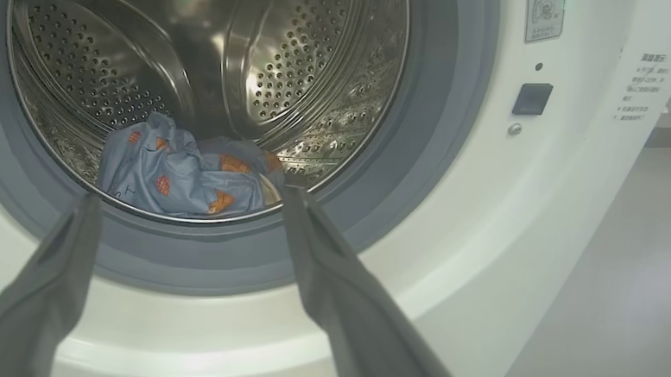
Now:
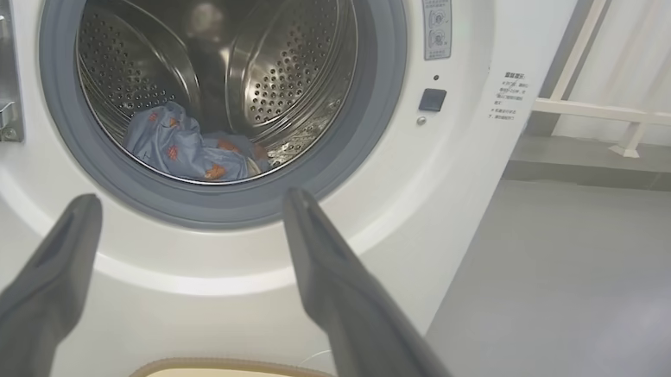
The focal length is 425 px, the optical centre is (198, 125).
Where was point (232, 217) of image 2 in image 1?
[252, 276]
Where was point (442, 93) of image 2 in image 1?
[546, 89]
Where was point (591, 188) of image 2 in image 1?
hidden
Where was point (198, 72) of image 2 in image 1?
[186, 65]
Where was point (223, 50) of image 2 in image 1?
[215, 36]
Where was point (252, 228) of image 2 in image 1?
[274, 289]
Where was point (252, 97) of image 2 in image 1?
[255, 89]
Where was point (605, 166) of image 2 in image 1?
hidden
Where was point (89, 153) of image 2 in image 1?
[40, 217]
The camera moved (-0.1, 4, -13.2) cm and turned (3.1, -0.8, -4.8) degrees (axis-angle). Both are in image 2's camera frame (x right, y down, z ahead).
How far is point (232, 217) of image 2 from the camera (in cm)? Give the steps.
Match in image 1: (252, 276)
Lens distortion: small
Without the rotation = (252, 276) rotated by (-3.1, 0.8, 4.8) degrees = (245, 307)
Disparity in y = 307 - 217 = 90 px
Pixels from centre = 307 - 125 = 182 px
Depth = (focal length · move down - pixels from centre · move ahead) / disparity = (425 · 4 - 182 · (-13.2)) / 90 = (1700 - (-2402.4)) / 90 = 4102.4 / 90 = 45.6 cm
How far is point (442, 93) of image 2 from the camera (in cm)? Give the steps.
Match in image 1: (546, 89)
Lens distortion: too large to triangulate
Depth ≈ 39.8 cm
